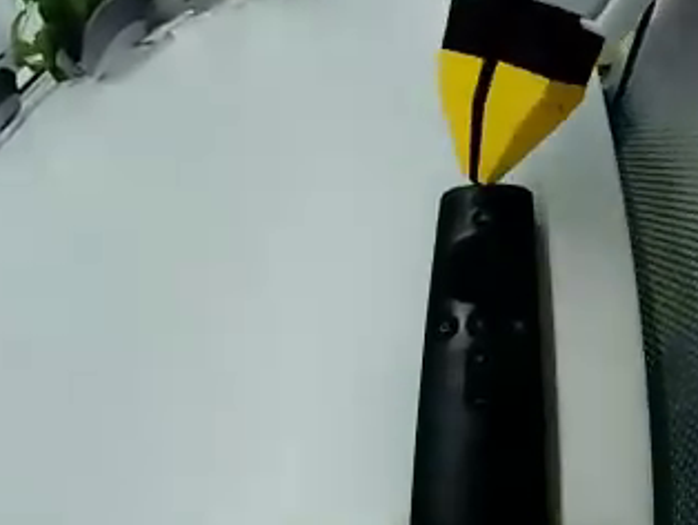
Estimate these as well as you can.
the surface at 232,472 depth estimate = 15 cm
depth at the white tabletop at 172,377 = 18 cm
the black remote control at 479,397/the surface at 467,36 closer to camera = The black remote control at 479,397
greater camera distance (the surface at 145,388, the surface at 285,34) = The surface at 285,34
